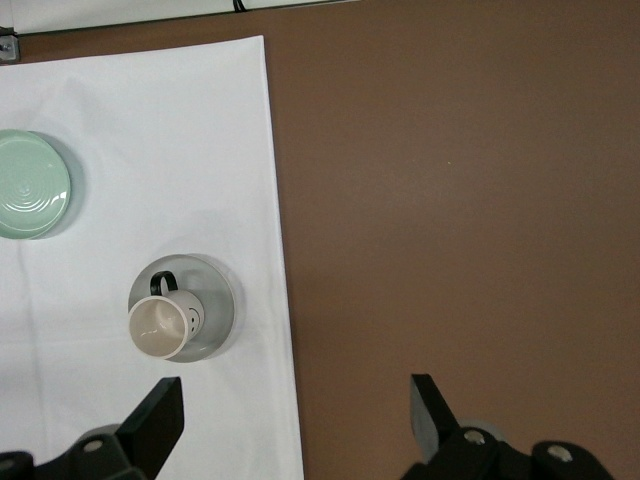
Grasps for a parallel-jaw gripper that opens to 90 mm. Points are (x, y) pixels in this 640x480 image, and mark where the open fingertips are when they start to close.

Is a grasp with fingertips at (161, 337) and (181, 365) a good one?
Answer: Yes

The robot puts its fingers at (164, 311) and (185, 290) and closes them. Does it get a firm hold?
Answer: Yes

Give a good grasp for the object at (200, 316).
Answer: [[177, 332], [200, 347]]

